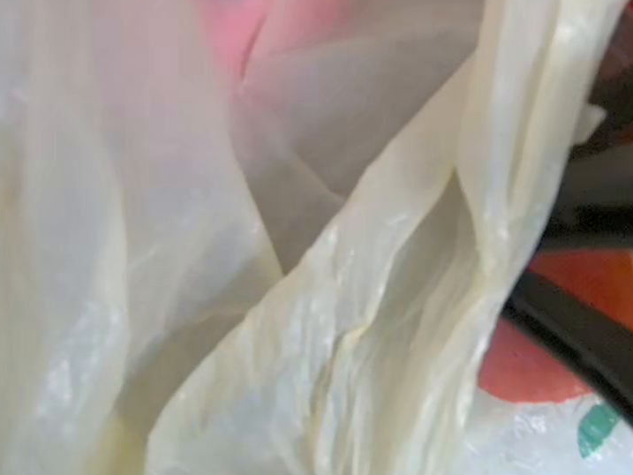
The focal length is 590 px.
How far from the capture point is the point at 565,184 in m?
0.082

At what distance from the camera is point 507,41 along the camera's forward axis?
81 millimetres

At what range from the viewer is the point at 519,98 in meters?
0.082

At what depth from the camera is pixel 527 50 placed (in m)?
0.081

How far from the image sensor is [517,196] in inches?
3.32

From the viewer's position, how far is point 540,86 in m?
0.082

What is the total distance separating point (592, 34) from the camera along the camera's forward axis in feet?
0.266
